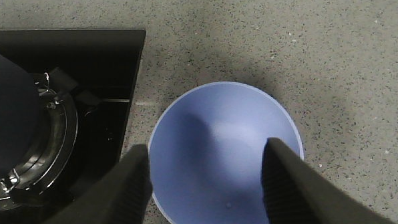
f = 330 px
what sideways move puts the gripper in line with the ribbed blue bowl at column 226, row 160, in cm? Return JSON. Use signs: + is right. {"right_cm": 2.4}
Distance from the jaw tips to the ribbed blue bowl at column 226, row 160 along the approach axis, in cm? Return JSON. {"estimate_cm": 21.0}
